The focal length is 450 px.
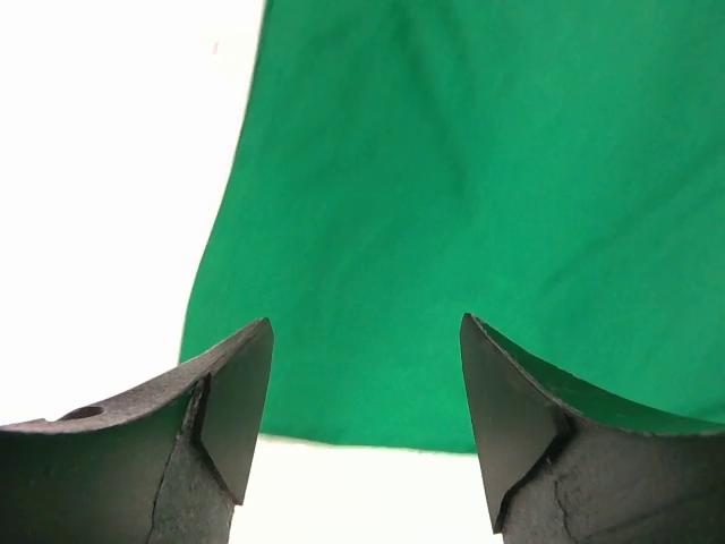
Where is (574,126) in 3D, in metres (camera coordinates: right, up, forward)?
(0.153, 0.110, 0.327)

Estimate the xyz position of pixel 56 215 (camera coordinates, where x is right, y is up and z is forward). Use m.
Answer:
(-0.190, 0.035, 0.267)

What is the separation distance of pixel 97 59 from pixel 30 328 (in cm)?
17.4

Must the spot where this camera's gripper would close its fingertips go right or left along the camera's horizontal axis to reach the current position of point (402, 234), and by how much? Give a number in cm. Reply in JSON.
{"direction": "right", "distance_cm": 2.6}

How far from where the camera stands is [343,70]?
27.8cm

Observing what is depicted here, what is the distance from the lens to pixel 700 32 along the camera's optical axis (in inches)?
12.35

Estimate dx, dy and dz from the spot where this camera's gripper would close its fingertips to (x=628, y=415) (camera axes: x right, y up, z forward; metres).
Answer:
(0.043, -0.004, -0.079)

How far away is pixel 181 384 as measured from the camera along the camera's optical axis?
0.090 m

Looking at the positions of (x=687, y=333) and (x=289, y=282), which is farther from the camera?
(x=687, y=333)

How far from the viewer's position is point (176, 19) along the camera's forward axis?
0.250m

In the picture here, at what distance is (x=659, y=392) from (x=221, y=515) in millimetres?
460

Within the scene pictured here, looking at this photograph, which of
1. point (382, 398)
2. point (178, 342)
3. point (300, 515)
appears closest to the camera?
point (178, 342)

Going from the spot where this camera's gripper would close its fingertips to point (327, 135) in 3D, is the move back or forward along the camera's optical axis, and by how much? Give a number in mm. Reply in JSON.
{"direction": "forward", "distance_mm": 139}

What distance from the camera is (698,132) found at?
13.47 inches

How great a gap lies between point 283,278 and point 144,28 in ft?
0.554

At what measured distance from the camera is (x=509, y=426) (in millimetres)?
98

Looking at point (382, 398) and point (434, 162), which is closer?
point (434, 162)

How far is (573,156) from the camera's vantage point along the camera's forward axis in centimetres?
33.4

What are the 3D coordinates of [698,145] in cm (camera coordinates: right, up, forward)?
(26.2, 10.2, 34.8)

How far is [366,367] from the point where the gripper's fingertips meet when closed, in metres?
0.209

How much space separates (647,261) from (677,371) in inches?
5.05

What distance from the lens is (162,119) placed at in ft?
0.867

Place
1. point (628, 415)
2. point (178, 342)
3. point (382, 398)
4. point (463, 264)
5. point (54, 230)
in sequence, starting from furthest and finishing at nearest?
point (382, 398) > point (463, 264) > point (178, 342) > point (54, 230) > point (628, 415)

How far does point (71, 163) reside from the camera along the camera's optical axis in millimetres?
261

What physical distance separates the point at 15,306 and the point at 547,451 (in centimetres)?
32.6

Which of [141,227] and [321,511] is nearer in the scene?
[141,227]

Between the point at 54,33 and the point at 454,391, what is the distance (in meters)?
0.364
